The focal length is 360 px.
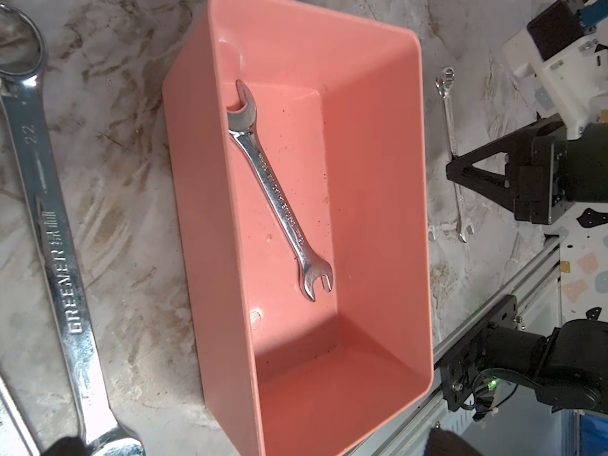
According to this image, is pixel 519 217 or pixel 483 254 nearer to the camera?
pixel 519 217

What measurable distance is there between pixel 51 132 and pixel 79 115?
0.017m

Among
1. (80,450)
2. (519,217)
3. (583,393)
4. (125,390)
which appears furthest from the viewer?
(583,393)

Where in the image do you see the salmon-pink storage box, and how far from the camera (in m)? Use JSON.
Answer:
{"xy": [376, 338], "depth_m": 0.300}

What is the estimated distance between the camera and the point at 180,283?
22.5cm

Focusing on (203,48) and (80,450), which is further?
(203,48)

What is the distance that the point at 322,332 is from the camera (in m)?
0.307

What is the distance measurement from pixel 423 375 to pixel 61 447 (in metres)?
0.251

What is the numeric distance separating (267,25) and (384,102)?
0.111 m

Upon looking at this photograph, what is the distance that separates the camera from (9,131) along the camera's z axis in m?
0.160

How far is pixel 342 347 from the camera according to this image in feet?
1.040

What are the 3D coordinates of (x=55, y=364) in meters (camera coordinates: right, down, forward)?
(-0.137, 0.071, 0.176)

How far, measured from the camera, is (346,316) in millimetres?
319

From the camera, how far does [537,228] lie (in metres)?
0.661

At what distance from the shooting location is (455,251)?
0.471m

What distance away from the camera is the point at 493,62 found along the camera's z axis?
20.49 inches

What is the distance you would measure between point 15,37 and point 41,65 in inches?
0.62

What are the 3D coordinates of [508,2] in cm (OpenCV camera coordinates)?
(27.2, -28.5, 54.5)
